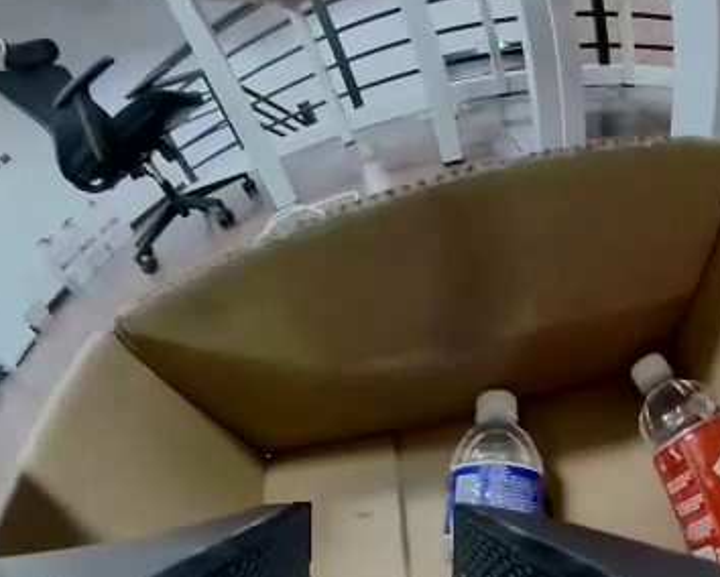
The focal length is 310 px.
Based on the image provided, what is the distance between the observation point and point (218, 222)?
1130 millimetres

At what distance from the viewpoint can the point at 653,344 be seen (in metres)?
0.171

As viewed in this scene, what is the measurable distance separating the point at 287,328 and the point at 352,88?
1.884m

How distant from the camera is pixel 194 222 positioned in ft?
4.789

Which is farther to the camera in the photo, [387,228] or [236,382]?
[236,382]

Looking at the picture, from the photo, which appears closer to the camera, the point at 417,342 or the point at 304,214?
the point at 417,342

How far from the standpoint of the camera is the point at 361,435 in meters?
0.247

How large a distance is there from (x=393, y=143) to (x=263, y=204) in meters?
0.529

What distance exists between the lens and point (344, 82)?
64.77 inches

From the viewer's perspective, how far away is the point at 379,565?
16.1 cm

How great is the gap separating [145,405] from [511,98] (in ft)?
5.611

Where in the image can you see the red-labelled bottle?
(714, 478)

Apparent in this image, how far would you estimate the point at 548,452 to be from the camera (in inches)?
7.01

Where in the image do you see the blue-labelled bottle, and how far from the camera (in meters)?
(493, 466), 0.140 meters

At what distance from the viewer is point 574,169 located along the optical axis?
12.2 cm

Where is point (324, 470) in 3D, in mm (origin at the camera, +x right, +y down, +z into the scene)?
(-34, 161, 240)

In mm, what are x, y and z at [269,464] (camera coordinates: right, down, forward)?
(-95, 173, 267)

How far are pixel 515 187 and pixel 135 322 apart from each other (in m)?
0.231
